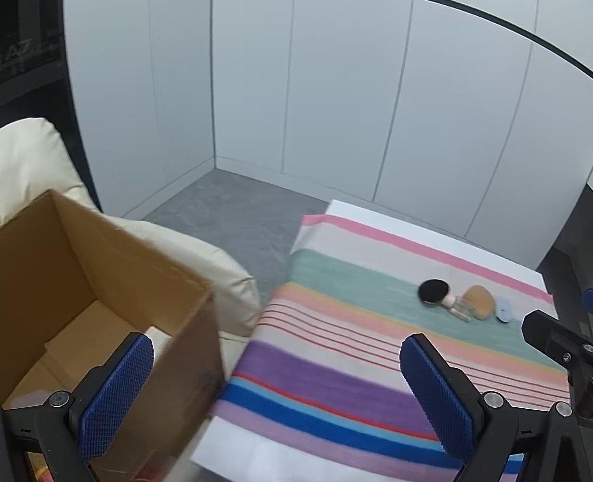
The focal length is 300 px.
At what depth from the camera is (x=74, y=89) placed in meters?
0.67

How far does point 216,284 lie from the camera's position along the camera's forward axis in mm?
368

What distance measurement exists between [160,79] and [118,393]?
1285mm

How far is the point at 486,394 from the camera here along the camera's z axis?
0.212ft

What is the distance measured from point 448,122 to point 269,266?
0.90 m

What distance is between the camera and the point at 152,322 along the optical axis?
336mm

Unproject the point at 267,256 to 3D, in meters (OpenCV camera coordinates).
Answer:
(-0.113, 0.059, 1.138)

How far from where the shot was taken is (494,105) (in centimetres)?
83.9

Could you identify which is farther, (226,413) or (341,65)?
(341,65)

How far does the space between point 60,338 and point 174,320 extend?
231mm

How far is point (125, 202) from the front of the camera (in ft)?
3.62

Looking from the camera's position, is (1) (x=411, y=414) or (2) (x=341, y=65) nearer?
(1) (x=411, y=414)

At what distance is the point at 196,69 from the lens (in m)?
1.17

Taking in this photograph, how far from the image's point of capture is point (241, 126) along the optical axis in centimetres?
139.3

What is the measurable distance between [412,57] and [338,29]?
302mm

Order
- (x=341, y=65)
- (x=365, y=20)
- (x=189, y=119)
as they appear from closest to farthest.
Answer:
(x=365, y=20), (x=341, y=65), (x=189, y=119)

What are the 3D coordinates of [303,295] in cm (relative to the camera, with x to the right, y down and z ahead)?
(1.0, 7.9, 42.2)

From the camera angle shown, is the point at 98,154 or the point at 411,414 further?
the point at 98,154

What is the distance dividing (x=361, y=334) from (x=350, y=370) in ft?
0.19

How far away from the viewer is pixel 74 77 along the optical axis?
651 millimetres

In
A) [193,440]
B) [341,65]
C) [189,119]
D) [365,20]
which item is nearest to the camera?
[193,440]

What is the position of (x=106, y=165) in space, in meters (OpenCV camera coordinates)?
(-0.721, -0.300, 0.939)

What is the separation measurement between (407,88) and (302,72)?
17.39 inches
